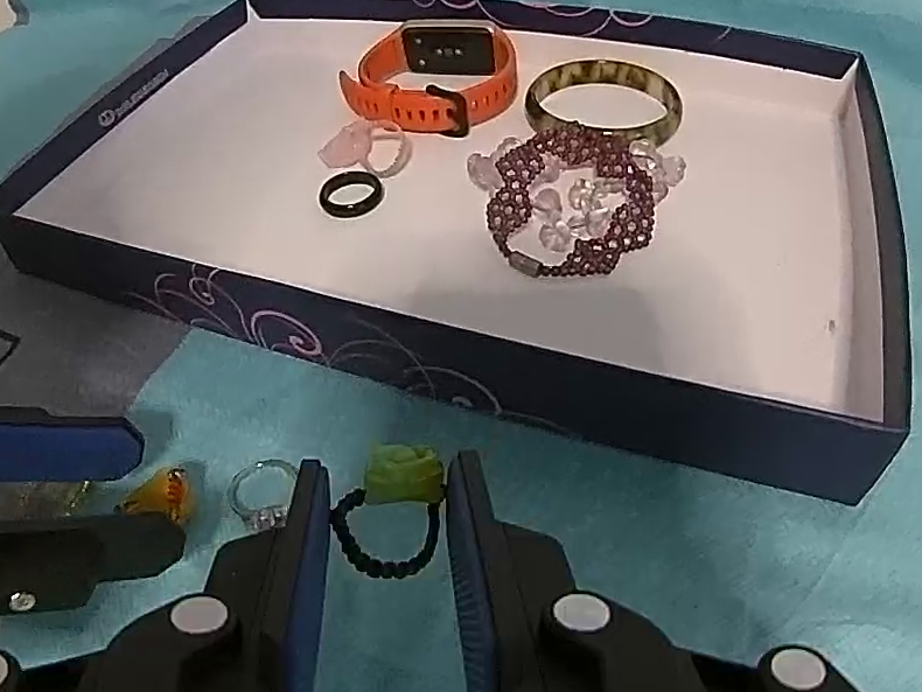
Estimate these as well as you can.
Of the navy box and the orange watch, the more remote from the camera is the orange watch.
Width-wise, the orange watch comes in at 71 millimeters.
